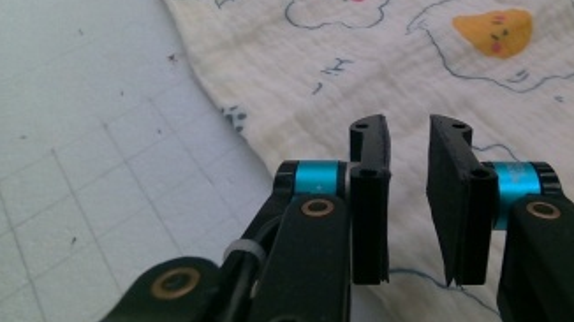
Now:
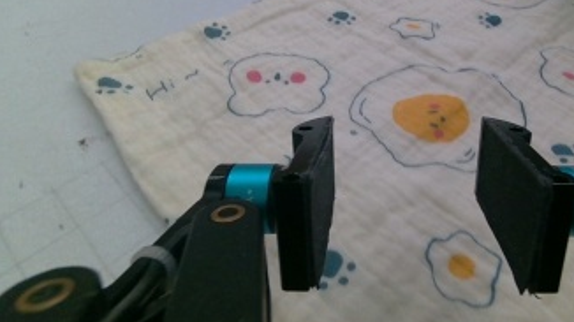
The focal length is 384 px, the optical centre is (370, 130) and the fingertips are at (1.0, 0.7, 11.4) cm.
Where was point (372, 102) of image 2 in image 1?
[431, 23]
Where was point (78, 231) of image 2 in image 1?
[174, 136]
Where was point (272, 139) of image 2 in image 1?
[325, 49]
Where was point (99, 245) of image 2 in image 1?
[194, 149]
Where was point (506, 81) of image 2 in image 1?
out of view
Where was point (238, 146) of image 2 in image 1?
[292, 53]
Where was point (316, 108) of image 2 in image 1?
[373, 24]
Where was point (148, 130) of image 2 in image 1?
[210, 32]
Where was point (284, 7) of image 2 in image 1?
out of view
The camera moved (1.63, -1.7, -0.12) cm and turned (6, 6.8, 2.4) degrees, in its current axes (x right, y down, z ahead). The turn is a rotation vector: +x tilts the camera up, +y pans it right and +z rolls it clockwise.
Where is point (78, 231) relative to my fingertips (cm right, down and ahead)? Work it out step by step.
Match in image 1: (174, 136)
Lens distortion: small
With the camera's turn undone = (174, 136) rotated by (-6, -6.8, -2.4) degrees = (112, 188)
Disparity in y = 188 − 231 = -43 px
Pixels from centre = 188 − 130 = 58 px
Depth = (focal length × move down − pixels from centre × move ahead) ÷ disparity = (384 × (-1.7) − 58 × (-0.12)) ÷ (-43) = (-652.8 − (-6.96)) ÷ (-43) = -645.84 ÷ (-43) = 15.0 cm
Right of the camera ≈ -11.6 cm
Down from the camera ≈ 4.0 cm
From the fingertips = (right, down, depth) − fingertips = (-11.6, 4.0, 15.0) − (1.0, 0.7, 11.4) = (-12.6, 3.3, 3.6) cm
If I closed now, would that point be between the fingertips? no
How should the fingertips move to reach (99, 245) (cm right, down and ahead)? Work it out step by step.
Match in image 1: (194, 149)
Lens distortion: small
With the camera's turn undone = (194, 149) rotated by (-6, -6.8, -2.4) degrees = (135, 201)
Disparity in y = 201 − 245 = -44 px
Pixels from centre = 201 − 130 = 71 px
Depth = (focal length × move down − pixels from centre × move ahead) ÷ disparity = (384 × (-1.7) − 71 × (-0.12)) ÷ (-44) = (-652.8 − (-8.52)) ÷ (-44) = -644.28 ÷ (-44) = 14.6 cm
Right of the camera = (x − centre x) × depth ÷ focal length = (99 − 370) × 14.6 ÷ 384 = -10.3 cm
Down from the camera = (y − centre y) × depth ÷ focal length = (245 − 130) × 14.6 ÷ 384 = 4.4 cm
From the fingertips = (right, down, depth) − fingertips = (-10.3, 4.4, 14.6) − (1.0, 0.7, 11.4) = (-11.3, 3.7, 3.2) cm
If I closed now, would that point be between the fingertips? no
